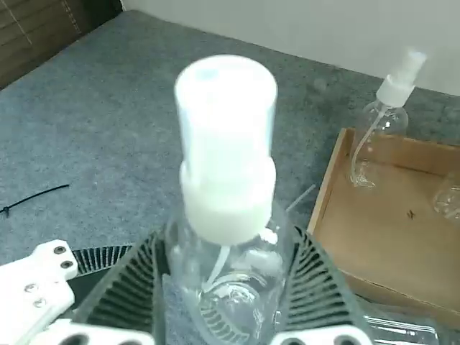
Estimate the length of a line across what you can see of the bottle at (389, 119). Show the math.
True size ≈ 3.8 cm
Endpoints: (365, 106), (406, 129)
Apparent size = √((406 − 365)² + (129 − 106)²) = 47 px
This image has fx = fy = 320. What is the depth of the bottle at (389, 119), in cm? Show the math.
Depth = focal length × true size ÷ apparent size = 320 × 3.8 ÷ 47 = 25.9 cm
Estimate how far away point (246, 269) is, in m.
0.104
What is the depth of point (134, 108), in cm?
46.8
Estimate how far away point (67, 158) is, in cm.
42.4
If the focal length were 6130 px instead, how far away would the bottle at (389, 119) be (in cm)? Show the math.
Depth = focal length × true size ÷ apparent size = 6130 × 3.8 ÷ 47 = 495.6 cm
